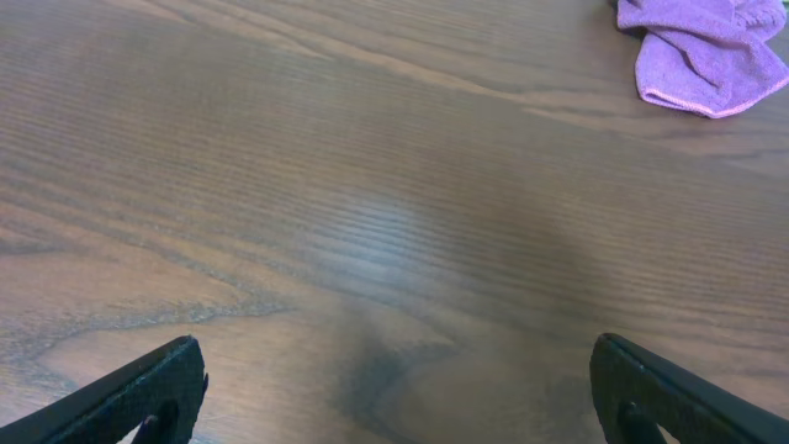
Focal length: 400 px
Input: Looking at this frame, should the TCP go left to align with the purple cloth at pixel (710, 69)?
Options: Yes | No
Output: No
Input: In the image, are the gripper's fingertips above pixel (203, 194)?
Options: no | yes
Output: no
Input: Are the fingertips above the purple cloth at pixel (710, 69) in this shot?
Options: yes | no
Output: no
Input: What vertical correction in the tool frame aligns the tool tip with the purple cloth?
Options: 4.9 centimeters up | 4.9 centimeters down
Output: 4.9 centimeters up
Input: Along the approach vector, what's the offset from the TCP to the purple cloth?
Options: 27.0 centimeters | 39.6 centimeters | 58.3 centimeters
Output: 27.0 centimeters
